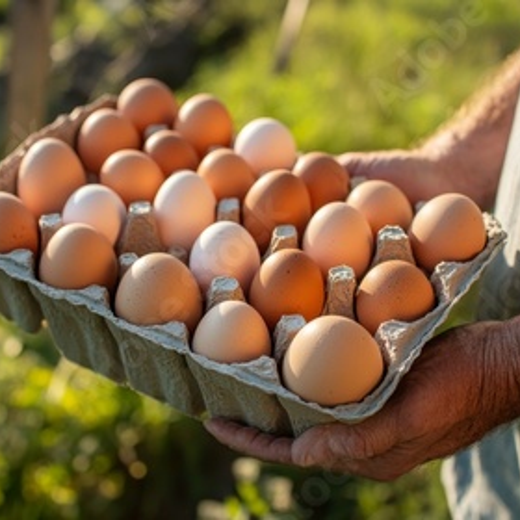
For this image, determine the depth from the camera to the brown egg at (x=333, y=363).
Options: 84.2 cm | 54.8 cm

84.2 cm

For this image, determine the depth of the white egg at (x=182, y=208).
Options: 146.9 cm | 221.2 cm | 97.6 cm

97.6 cm

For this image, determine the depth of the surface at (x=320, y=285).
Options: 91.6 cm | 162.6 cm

91.6 cm

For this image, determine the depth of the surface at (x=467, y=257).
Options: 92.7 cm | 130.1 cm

92.7 cm

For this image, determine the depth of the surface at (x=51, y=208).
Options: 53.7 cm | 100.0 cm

100.0 cm

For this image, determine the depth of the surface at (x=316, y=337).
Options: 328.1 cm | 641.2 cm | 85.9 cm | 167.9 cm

85.9 cm

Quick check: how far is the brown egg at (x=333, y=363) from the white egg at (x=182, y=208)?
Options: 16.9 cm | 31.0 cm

16.9 cm

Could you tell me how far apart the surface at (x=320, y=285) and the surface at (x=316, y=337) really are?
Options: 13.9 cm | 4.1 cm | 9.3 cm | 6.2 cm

6.2 cm

